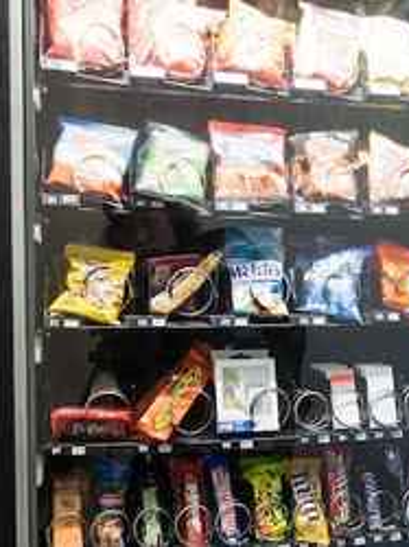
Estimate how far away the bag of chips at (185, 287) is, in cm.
165.9
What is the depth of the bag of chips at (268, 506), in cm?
172.9
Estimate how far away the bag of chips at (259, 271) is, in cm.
167.5
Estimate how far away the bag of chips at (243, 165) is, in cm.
169.1
